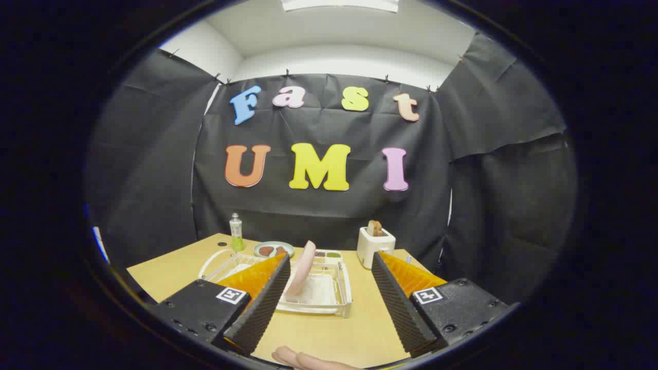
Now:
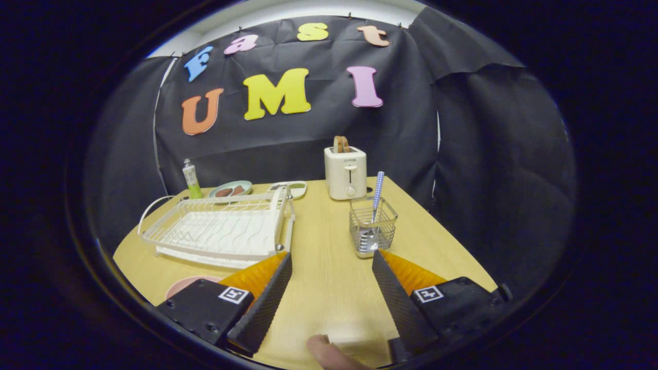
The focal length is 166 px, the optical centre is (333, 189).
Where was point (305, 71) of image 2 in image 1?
[347, 149]
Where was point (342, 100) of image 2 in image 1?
[375, 182]
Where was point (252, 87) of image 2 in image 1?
[299, 156]
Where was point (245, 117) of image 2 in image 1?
[290, 185]
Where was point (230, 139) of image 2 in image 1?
[272, 201]
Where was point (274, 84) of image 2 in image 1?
[319, 158]
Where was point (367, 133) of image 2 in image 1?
[392, 213]
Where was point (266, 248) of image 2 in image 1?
[327, 304]
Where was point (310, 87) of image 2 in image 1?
[350, 166]
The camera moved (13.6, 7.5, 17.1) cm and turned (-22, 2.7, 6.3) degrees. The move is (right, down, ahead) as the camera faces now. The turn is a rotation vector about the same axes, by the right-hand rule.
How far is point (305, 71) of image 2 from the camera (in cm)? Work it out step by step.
In image 1: (347, 149)
Lens distortion: too large to triangulate
Estimated depth ≈ 61.9 cm
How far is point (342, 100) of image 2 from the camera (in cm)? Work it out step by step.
In image 1: (375, 182)
Lens distortion: too large to triangulate
Estimated depth ≈ 69.7 cm
